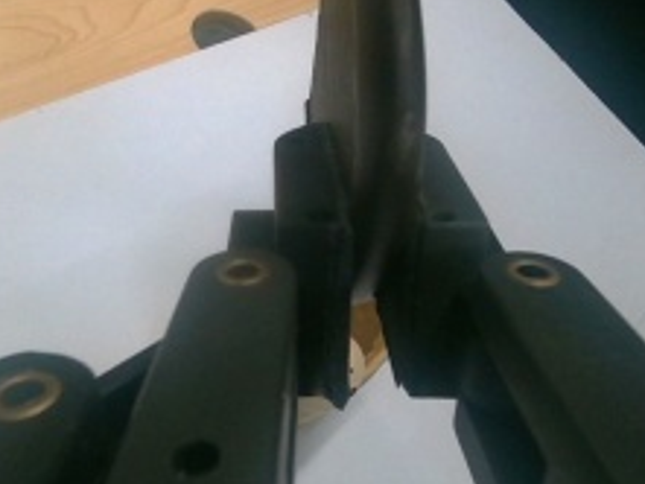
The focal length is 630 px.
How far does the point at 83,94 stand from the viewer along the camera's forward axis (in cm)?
32.7

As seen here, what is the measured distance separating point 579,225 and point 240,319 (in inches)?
16.12

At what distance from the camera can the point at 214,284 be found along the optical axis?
0.258ft

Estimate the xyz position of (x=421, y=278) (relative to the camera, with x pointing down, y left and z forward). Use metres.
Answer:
(0.005, -0.013, 0.087)

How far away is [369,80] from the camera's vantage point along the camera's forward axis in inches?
3.21

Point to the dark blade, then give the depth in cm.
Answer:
(366, 109), 8.3 cm

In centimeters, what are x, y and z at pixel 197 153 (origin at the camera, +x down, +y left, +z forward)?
(-4.8, 6.8, 33.9)

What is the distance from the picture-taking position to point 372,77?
0.266ft

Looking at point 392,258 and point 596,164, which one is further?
point 596,164

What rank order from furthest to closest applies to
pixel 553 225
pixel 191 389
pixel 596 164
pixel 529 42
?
pixel 529 42 → pixel 596 164 → pixel 553 225 → pixel 191 389

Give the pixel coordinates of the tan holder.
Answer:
(360, 357)

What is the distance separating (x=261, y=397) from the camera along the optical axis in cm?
6.0

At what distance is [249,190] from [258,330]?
0.274 meters

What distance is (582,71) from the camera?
56.0cm

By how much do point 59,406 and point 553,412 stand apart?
47mm

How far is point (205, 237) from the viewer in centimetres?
31.7

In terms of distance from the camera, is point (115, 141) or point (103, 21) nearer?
point (115, 141)

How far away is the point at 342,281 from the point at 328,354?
0.44 inches

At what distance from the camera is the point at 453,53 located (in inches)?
18.63
